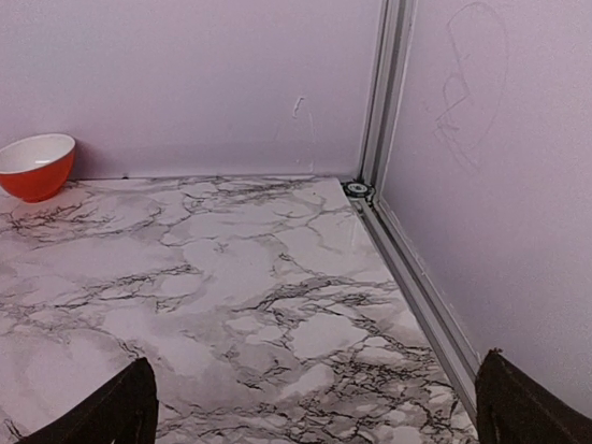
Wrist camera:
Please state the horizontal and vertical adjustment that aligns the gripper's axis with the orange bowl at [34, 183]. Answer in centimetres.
Left 31.0 centimetres, down 4.5 centimetres
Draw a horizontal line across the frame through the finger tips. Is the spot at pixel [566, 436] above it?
No
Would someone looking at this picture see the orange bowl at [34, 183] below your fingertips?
No
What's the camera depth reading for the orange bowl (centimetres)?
33.3 centimetres
